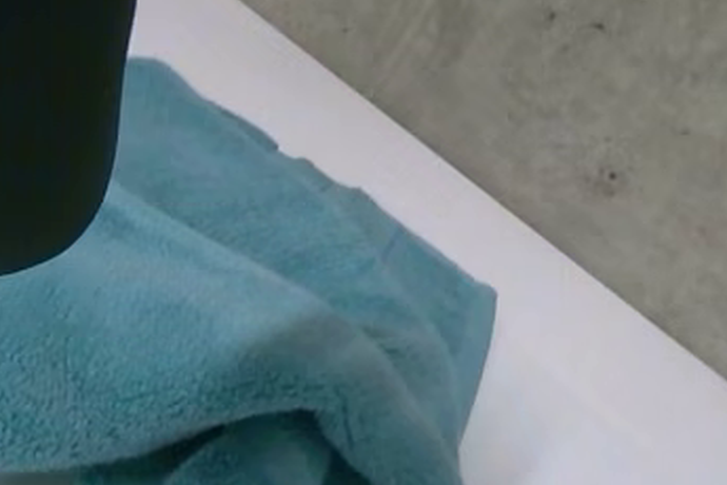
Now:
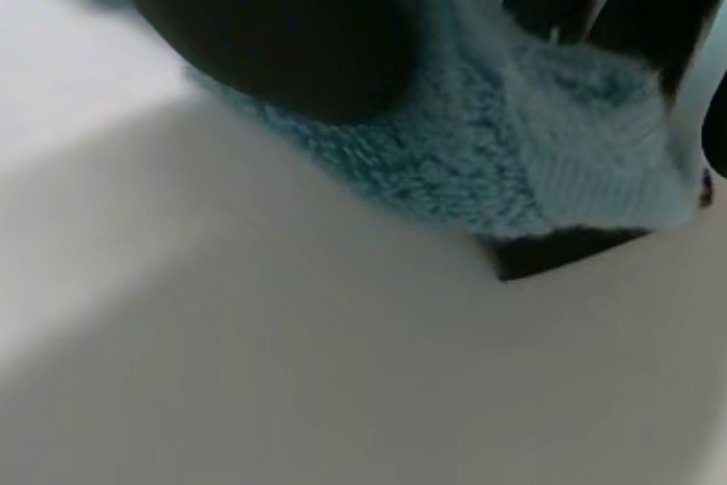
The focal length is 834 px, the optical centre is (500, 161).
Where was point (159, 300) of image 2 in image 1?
out of view
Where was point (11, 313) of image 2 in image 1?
out of view
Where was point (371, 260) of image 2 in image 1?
out of view
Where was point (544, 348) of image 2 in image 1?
out of view
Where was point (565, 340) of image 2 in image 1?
out of view
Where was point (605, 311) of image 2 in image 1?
out of view
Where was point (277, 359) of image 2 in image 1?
out of view
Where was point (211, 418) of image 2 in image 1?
out of view
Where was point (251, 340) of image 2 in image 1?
out of view
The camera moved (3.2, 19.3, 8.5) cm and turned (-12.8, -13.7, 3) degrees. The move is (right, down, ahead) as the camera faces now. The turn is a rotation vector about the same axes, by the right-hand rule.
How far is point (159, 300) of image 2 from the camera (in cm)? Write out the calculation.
Match in image 1: out of view, so can't triangulate
Estimated depth ≈ 22.5 cm
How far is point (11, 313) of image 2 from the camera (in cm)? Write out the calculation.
Match in image 1: out of view, so can't triangulate
Estimated depth ≈ 20.9 cm
